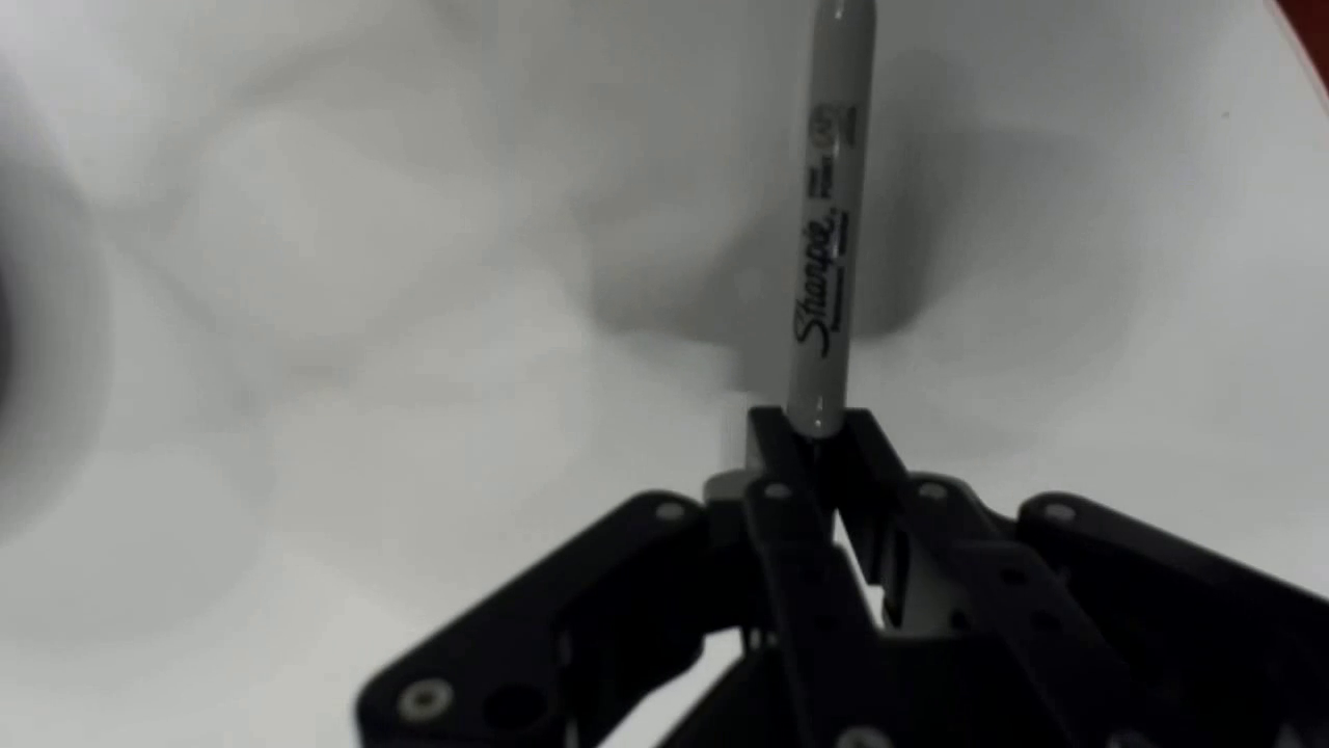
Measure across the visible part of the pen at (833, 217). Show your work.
Real span ≈ 1.1 cm
Endpoints: (802, 215), (859, 220)
Span in pixels = sqrt((859 - 802)^2 + (220 - 215)^2) = 57 px
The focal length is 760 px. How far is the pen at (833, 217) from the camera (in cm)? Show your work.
Depth = focal length * real span / span in pixels = 760 * 1.1 / 57 = 14.7 cm
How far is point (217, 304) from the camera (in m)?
0.194
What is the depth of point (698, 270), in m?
0.189
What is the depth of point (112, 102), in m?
0.174
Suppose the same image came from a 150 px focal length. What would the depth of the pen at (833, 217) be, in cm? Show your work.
Depth = focal length * real span / span in pixels = 150 * 1.1 / 57 = 2.9 cm
